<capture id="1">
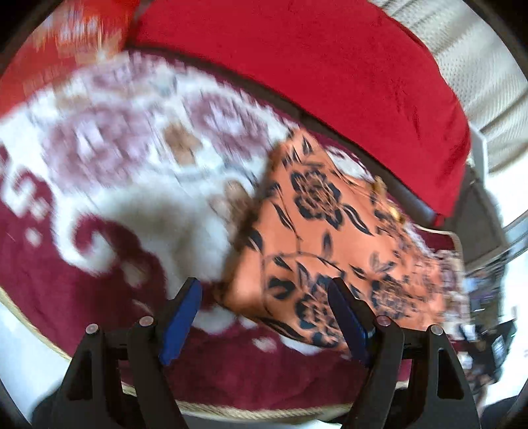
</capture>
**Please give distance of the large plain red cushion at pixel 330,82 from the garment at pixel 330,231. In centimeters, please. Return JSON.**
{"value_cm": 41}

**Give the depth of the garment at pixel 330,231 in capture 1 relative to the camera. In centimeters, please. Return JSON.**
{"value_cm": 20}

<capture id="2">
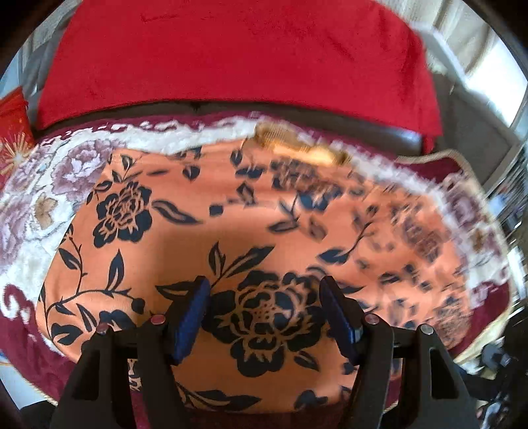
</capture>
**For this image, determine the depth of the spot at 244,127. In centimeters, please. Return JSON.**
{"value_cm": 29}

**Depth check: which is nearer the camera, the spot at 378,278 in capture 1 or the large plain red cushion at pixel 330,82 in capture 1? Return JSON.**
{"value": "spot at 378,278 in capture 1"}

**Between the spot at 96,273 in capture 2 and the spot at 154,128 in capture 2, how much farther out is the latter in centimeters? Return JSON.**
{"value_cm": 17}

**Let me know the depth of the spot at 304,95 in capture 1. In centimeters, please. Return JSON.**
{"value_cm": 39}

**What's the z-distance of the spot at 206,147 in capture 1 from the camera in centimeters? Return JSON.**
{"value_cm": 20}

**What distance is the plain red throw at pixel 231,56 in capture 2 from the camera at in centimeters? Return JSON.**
{"value_cm": 32}

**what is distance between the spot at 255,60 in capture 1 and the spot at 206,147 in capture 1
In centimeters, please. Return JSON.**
{"value_cm": 32}

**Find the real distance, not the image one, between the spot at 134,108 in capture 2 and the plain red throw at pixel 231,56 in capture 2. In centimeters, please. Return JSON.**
{"value_cm": 24}

